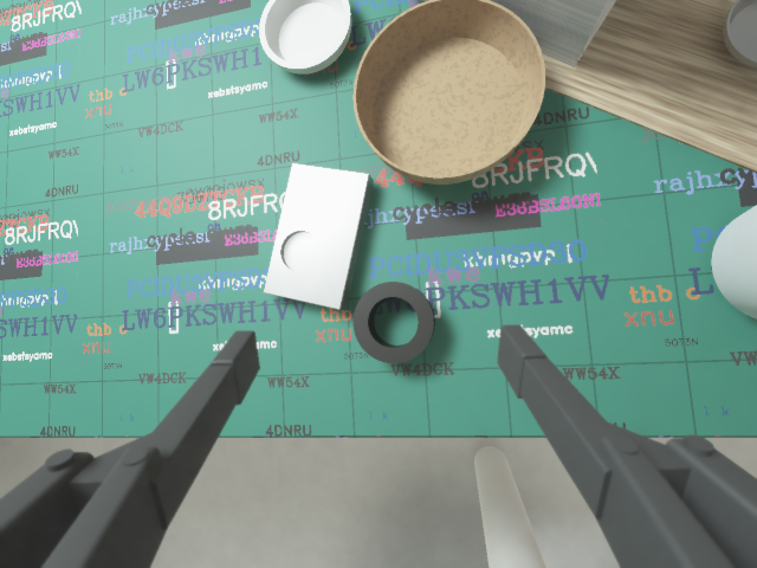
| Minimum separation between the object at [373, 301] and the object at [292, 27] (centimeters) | 16 cm |
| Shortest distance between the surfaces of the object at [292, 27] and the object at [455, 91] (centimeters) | 3 cm |
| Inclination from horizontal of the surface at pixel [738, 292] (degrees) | 80° |
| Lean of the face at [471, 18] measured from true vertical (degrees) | 11° |
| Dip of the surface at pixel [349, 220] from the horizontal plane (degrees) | 0° |
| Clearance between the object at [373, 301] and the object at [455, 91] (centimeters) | 6 cm |
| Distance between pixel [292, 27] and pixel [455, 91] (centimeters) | 14 cm |
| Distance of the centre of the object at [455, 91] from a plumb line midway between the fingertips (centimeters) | 15 cm |
